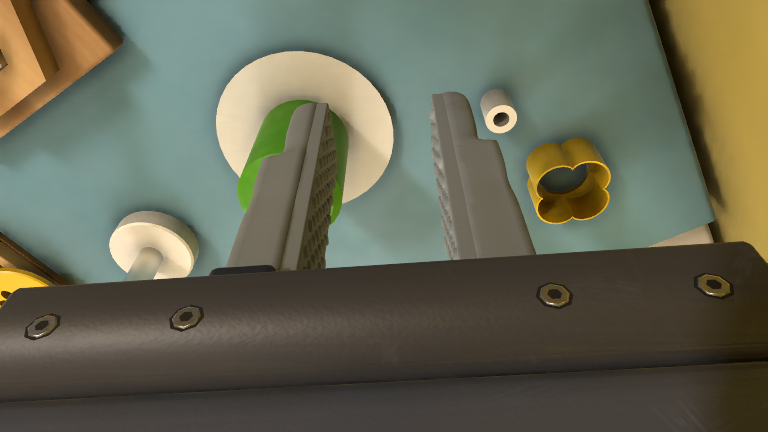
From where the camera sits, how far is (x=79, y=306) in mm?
78

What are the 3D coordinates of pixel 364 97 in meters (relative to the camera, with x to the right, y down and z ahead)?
(-0.008, -0.051, 0.230)

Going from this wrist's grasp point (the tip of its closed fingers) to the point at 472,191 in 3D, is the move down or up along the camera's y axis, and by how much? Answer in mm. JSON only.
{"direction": "down", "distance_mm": 22}

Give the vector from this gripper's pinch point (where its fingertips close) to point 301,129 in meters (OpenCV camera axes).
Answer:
(-0.022, 0.004, -0.019)

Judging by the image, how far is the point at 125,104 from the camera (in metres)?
0.238

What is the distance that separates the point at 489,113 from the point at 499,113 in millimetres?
15

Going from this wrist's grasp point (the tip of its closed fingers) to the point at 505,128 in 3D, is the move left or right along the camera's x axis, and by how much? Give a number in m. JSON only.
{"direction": "right", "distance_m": 0.052}

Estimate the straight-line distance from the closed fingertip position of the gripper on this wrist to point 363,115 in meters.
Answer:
0.076

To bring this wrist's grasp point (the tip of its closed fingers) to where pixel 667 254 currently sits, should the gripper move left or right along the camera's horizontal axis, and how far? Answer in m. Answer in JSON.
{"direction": "right", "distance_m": 0.041}

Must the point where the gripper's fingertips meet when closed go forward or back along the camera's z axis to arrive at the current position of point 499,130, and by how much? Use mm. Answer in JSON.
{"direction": "forward", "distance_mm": 65}

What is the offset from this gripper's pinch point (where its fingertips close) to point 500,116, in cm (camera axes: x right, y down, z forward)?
(5.1, -1.6, 7.0)

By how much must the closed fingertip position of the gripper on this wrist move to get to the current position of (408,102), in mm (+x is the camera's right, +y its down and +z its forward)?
(11, -24, 75)

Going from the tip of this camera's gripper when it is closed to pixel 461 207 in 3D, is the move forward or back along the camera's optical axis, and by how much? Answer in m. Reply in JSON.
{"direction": "back", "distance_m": 0.051}

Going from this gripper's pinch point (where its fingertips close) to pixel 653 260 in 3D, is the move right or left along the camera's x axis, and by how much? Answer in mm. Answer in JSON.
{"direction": "right", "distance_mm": 38}

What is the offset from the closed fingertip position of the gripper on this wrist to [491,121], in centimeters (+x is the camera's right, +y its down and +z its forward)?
(4.6, -1.3, 6.2)

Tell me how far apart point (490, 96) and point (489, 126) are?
14mm

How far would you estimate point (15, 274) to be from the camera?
281mm

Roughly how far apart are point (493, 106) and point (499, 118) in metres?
0.011

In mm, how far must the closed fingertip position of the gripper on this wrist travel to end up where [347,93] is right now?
73

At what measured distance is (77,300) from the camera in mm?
79
